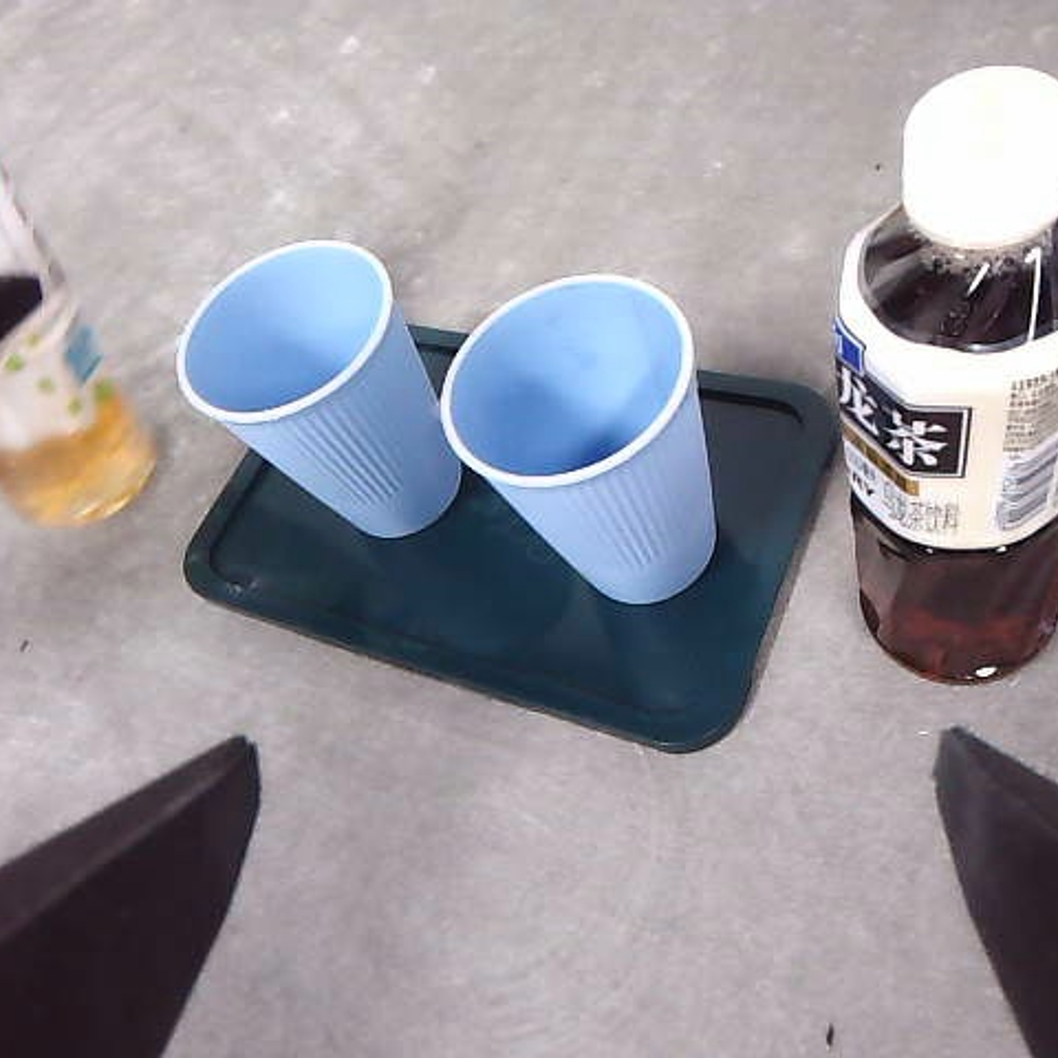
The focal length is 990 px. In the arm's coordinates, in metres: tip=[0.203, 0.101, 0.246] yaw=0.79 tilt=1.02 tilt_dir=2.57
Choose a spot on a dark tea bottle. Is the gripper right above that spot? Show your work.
Dark tea bottle: pixel (988, 292)
Going straight down, the gripper lands at: (835, 1040)
Gap right in the image: about 0.067 m
Gap up in the image: about 0.106 m
Image right, in the arm's axes = (cos(yaw), sin(yaw)) = (cos(0.79), sin(0.79)) = (0.704, 0.710)
Image up, in the arm's axes = (-sin(yaw), cos(yaw)) = (-0.710, 0.704)
Move = gap right * image right + gap up * image up = 0.067 * (0.704, 0.710) + 0.106 * (-0.710, 0.704) = (-0.028, 0.122) m
Goal = tip + move = (0.203, 0.101) + (-0.028, 0.122) = (0.175, 0.223) m
Distance to move = sqrt((-0.028)^2 + 0.122^2) = 0.125 m
Lined up (within 0.02 m)? 0.125 >= 0.02, so no
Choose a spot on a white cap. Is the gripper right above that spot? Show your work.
White cap: pixel (992, 133)
Going straight down, the gripper lands at: (835, 1040)
Gap right in the image: about 0.071 m
Gap up in the image: about 0.122 m
Image right, in the arm's axes = (cos(yaw), sin(yaw)) = (cos(0.79), sin(0.79)) = (0.704, 0.710)
Image up, in the arm's axes = (-sin(yaw), cos(yaw)) = (-0.710, 0.704)
Move = gap right * image right + gap up * image up = 0.071 * (0.704, 0.710) + 0.122 * (-0.710, 0.704) = (-0.037, 0.136) m
Goal = tip + move = (0.203, 0.101) + (-0.037, 0.136) = (0.166, 0.237) m
Distance to move = sqrt((-0.037)^2 + 0.136^2) = 0.141 m
Lined up (within 0.02 m)? 0.141 >= 0.02, so no
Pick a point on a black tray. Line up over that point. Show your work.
Black tray: pixel (463, 600)
Going straight down, the gripper lands at: (835, 1040)
Gap right in the image: about -0.127 m
Gap up in the image: about 0.162 m
Image right, in the arm's axes = (cos(yaw), sin(yaw)) = (cos(0.79), sin(0.79)) = (0.704, 0.710)
Image up, in the arm's axes = (-sin(yaw), cos(yaw)) = (-0.710, 0.704)
Move = gap right * image right + gap up * image up = -0.127 * (0.704, 0.710) + 0.162 * (-0.710, 0.704) = (-0.204, 0.024) m
Goal = tip + move = (0.203, 0.101) + (-0.204, 0.024) = (-0.001, 0.125) m
Distance to move = sqrt((-0.204)^2 + 0.024^2) = 0.205 m
Already lined up (within 0.02 m)? 0.205 >= 0.02, so no
